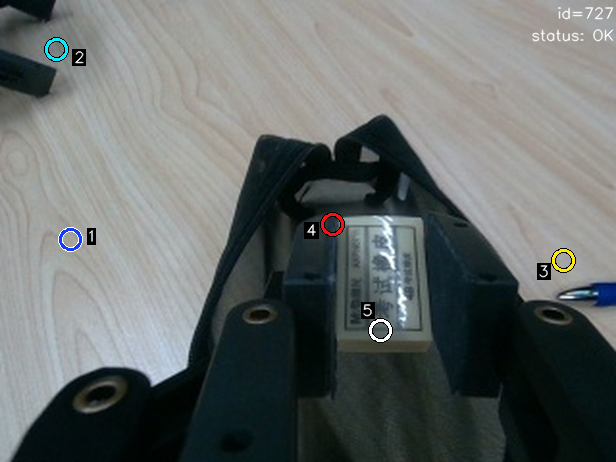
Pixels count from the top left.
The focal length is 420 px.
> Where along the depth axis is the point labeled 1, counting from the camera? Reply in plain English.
24.5 cm from the camera.
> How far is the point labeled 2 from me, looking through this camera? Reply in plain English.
Roughly 33.8 cm.
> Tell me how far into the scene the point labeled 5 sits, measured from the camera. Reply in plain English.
8.9 cm or so.
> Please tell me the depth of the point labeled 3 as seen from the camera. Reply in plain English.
It's about 20.7 cm away.
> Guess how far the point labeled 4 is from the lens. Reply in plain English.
Around 10.0 cm.
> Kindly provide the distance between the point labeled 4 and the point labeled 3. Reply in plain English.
I get 16.7 cm.
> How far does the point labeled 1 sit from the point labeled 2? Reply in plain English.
The distance is about 18.4 cm.
